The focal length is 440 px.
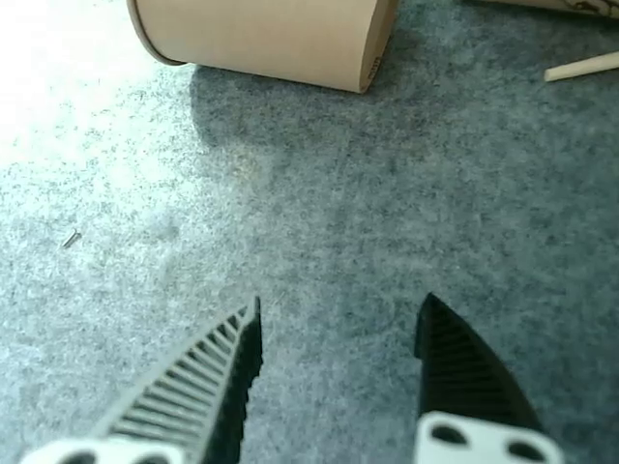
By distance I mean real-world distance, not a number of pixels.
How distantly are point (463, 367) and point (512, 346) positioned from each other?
52mm

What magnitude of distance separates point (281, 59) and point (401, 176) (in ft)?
0.19

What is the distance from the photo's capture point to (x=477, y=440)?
0.07 m

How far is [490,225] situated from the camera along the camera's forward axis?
143mm

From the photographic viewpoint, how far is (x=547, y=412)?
0.433 ft

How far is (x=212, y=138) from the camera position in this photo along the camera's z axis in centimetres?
18.1

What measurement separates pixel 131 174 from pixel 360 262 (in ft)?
0.35

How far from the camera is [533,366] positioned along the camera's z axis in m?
0.13

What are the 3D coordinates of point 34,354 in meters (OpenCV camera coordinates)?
(-0.108, 0.052, 0.178)

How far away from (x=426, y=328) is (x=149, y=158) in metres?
0.14

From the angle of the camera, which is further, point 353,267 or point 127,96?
point 127,96

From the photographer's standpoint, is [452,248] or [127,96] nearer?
[452,248]

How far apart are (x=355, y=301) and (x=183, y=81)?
121 millimetres

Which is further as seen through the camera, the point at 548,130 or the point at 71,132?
the point at 71,132

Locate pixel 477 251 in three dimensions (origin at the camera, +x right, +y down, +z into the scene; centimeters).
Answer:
(5.7, 0.8, 14.2)

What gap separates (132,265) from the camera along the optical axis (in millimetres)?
177

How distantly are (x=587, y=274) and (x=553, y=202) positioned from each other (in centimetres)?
2.4

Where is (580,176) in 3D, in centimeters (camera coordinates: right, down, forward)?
(9.0, -1.6, 14.3)

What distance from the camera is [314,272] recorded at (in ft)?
0.51

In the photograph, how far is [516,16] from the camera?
6.29 inches

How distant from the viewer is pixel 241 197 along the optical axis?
6.71 inches
